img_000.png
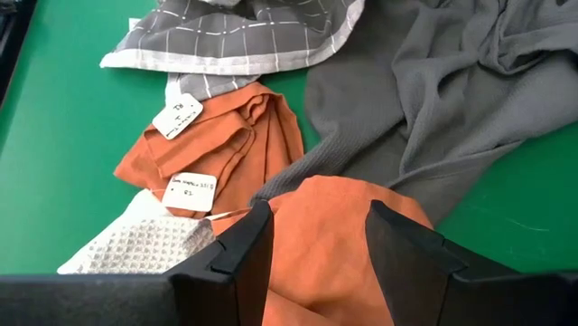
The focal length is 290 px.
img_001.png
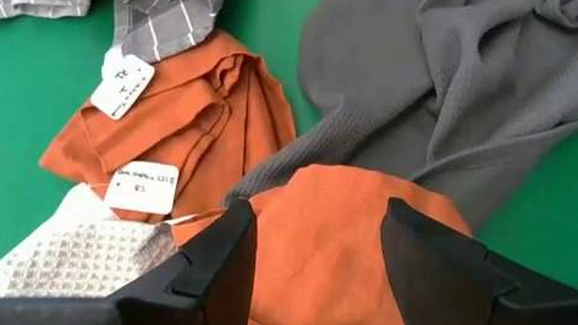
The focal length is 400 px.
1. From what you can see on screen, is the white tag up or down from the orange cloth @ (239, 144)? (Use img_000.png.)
down
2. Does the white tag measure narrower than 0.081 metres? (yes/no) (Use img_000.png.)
yes
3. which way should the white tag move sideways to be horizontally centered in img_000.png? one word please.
right
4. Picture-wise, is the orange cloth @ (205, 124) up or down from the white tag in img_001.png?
up
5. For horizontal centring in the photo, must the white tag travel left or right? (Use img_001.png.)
right
